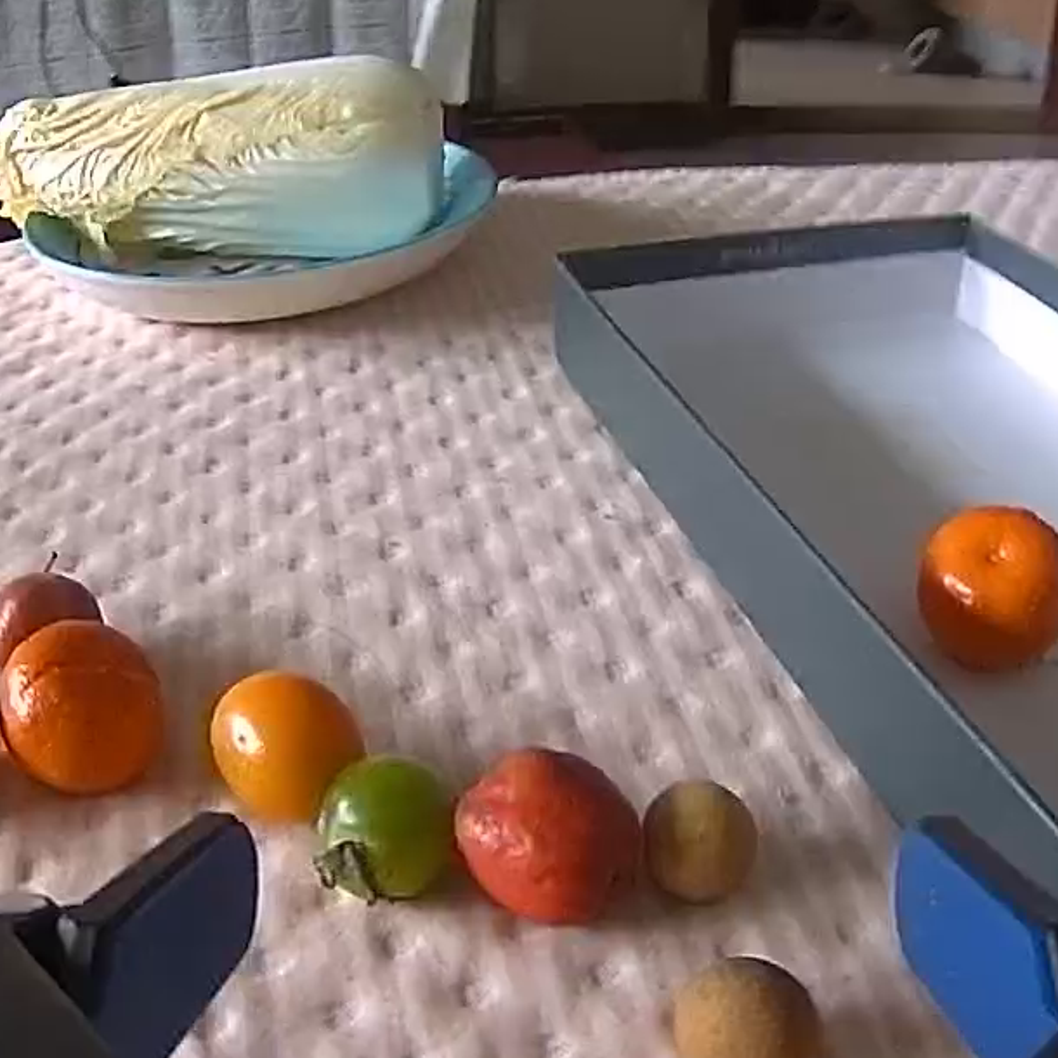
Q1. With columns numbered from the right edge, is the column shift that would bring the cabbage to the centre negative or positive?
A1. Negative

Q2. If you slide a sheet of paper up over the printed photo from its bottom edge, which of the green round fruit at <385, 838> or the cabbage gets hidden first?
A2. The green round fruit

Q3. For the cabbage and the green round fruit at <385, 838> to be equally far from the camera by moving only the green round fruit at <385, 838>, should the green round fruit at <385, 838> go away from the camera or toward the camera?
A3. Away from the camera

